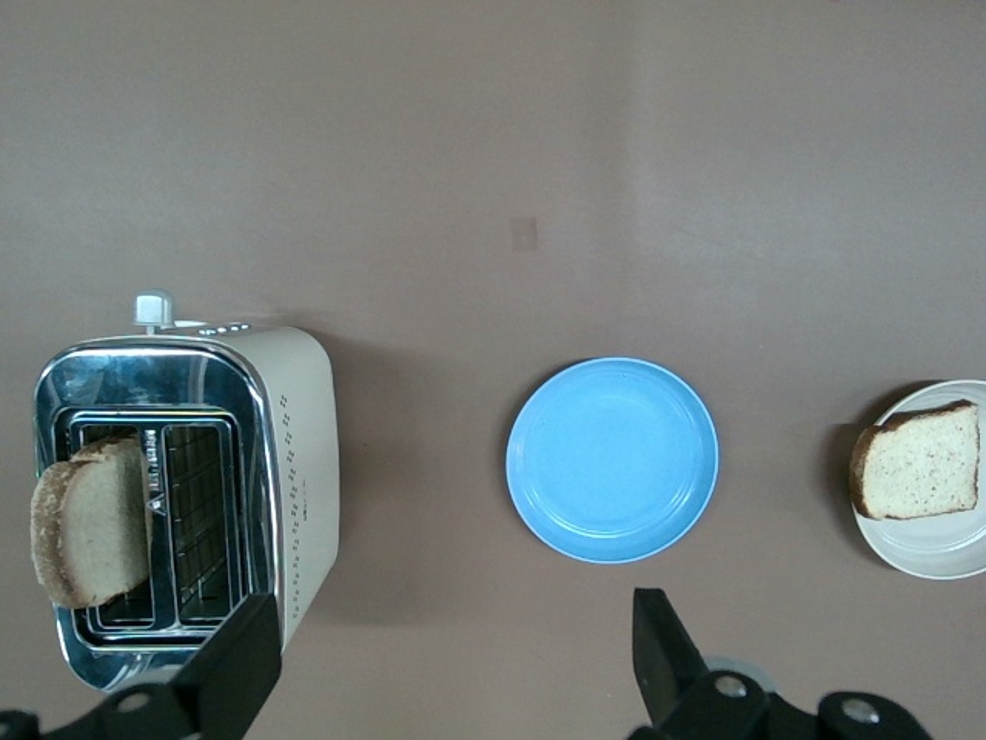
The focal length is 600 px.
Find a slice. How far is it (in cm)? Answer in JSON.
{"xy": [915, 463], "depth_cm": 55.0}
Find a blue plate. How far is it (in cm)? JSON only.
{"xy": [610, 447], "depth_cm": 56.8}
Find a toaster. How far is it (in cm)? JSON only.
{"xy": [227, 404], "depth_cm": 37.7}
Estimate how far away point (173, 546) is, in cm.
39.5
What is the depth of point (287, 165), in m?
0.530
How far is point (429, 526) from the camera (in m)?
0.582
